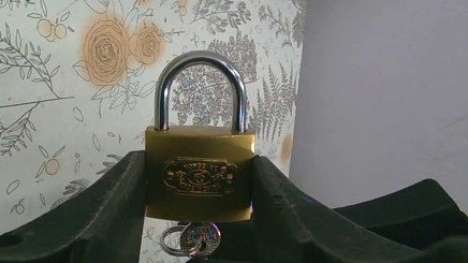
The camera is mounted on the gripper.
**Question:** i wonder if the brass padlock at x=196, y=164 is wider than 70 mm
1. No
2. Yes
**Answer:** 1

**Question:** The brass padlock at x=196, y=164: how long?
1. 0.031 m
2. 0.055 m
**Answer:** 2

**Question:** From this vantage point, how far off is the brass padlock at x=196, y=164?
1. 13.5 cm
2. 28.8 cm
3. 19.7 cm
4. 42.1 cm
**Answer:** 1

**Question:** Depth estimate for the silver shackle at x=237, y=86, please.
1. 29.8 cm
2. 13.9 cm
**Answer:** 2

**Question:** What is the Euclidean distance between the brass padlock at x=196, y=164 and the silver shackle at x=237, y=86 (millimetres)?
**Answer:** 29 mm

